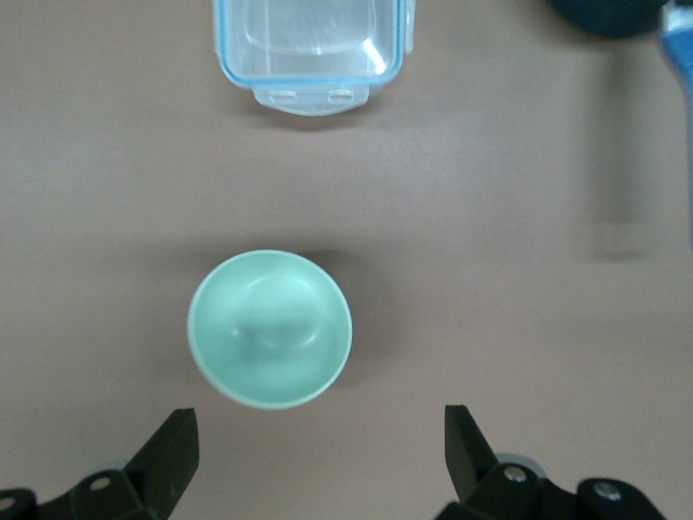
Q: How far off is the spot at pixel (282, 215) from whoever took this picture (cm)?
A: 37.9 centimeters.
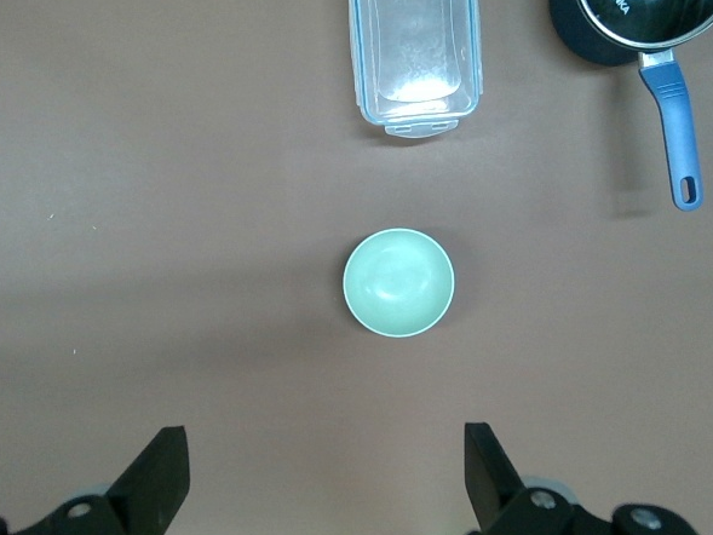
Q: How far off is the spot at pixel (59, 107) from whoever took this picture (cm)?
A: 60.2 centimeters.
